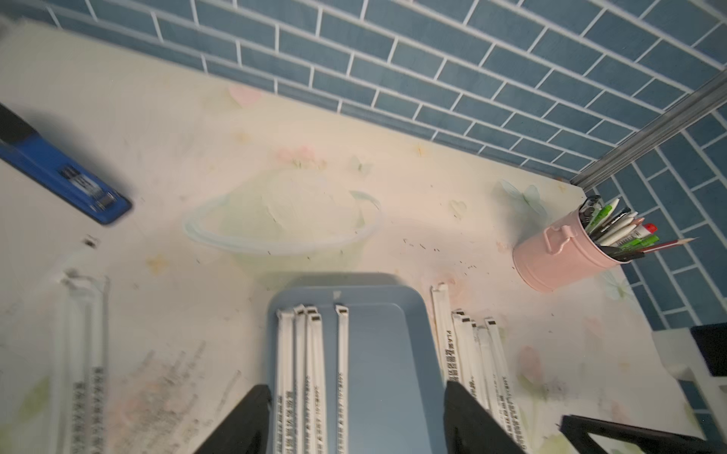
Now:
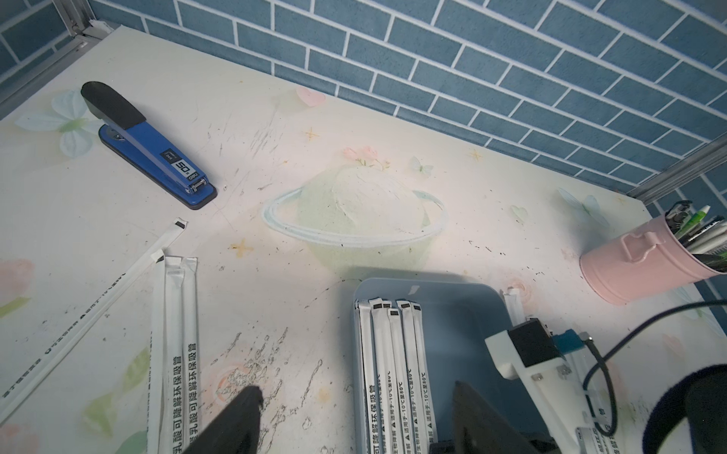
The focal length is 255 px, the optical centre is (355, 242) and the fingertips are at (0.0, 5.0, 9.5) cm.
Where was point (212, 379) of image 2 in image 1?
[121, 401]
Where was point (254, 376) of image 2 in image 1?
[166, 393]
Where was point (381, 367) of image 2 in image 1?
[299, 372]
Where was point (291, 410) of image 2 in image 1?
[204, 423]
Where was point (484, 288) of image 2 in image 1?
[405, 289]
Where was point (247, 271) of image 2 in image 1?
[163, 286]
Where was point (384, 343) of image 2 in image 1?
[303, 349]
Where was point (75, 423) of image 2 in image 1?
out of view
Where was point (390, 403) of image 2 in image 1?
[305, 406]
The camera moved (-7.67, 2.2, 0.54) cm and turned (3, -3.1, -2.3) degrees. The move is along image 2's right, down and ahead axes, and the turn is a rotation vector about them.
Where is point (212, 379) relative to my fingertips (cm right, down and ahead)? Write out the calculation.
Same point in image 1: (121, 401)
Lens distortion: small
Without the rotation = (121, 401) rotated by (-3, 3.1, 2.3) degrees = (132, 403)
Parallax in x = 132 − 212 = -80 px
Pixels from centre = 132 − 355 = -223 px
Depth = (focal length × move right − pixels from centre × move ahead) / parallax = (255 × (-7.67) − (-223) × 0.54) / (-80) = (-1955.85 − (-120.42)) / (-80) = -1835.43 / (-80) = 22.9 cm
Right of the camera ≈ -12.8 cm
Down from the camera ≈ 11.5 cm
From the fingertips = (right, down, depth) − fingertips = (-12.8, 11.5, 22.9) − (0.0, 5.0, 9.5) = (-12.8, 6.5, 13.4) cm
Between the fingers? no
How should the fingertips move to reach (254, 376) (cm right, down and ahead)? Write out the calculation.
Same point in image 1: (166, 393)
Lens distortion: small
Without the rotation = (166, 393) rotated by (-3, 3.1, 2.3) degrees = (175, 398)
Parallax in x = 175 − 254 = -79 px
Pixels from centre = 175 − 355 = -180 px
Depth = (focal length × move right − pixels from centre × move ahead) / parallax = (255 × (-7.67) − (-180) × 0.54) / (-79) = (-1955.85 − (-97.2)) / (-79) = -1858.65 / (-79) = 23.5 cm
Right of the camera ≈ -9.3 cm
Down from the camera ≈ 11.5 cm
From the fingertips = (right, down, depth) − fingertips = (-9.3, 11.5, 23.5) − (0.0, 5.0, 9.5) = (-9.3, 6.5, 14.0) cm
Between the fingers? no
